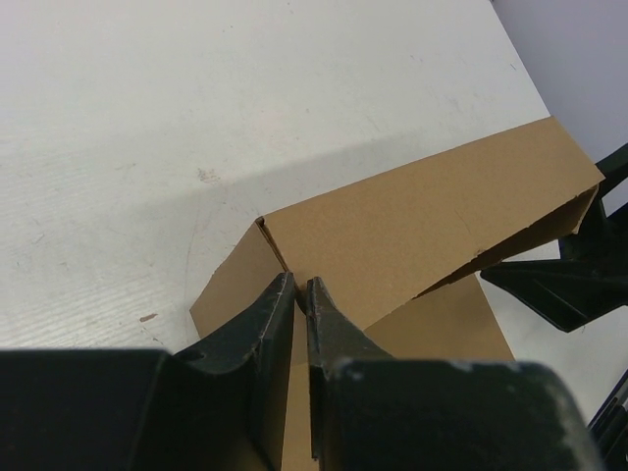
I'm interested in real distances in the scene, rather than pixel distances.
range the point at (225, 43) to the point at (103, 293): 27.0 cm.
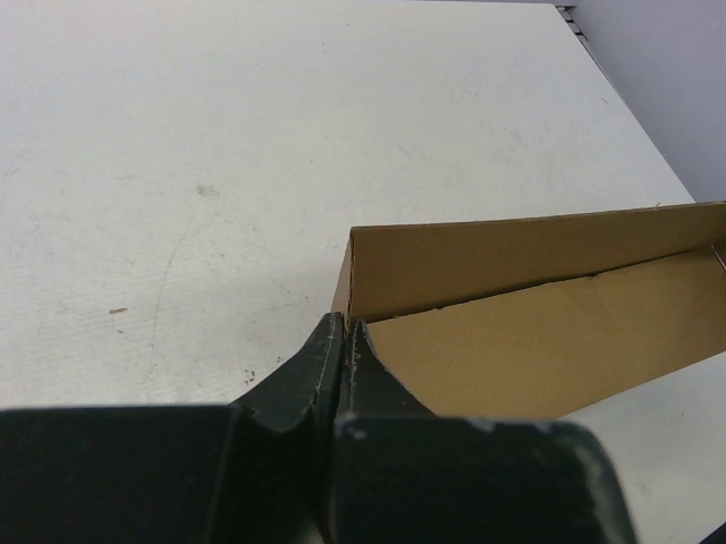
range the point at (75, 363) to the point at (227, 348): 10.4 cm.
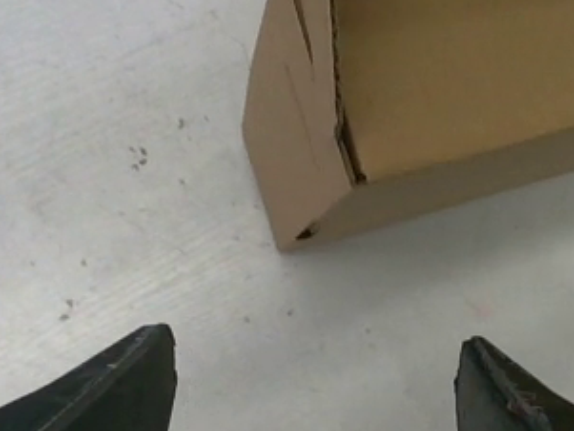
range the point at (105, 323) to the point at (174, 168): 7.9 cm.
